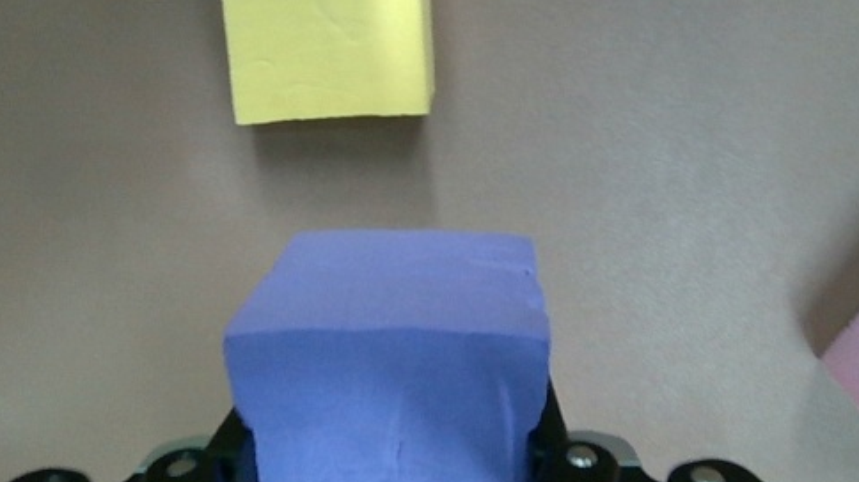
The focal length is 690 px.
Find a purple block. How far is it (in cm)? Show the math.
Position in the image: (386, 353)
Opposite edges: (235, 397), (543, 397)
Apparent size = 543 - 235 = 308 px
Real size ~ 5.6 cm
Depth = focal length * real size / apparent size = 690 * 5.6 / 308 = 12.5 cm
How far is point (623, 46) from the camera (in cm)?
26.0
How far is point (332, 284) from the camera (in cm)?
13.9
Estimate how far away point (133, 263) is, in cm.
29.0
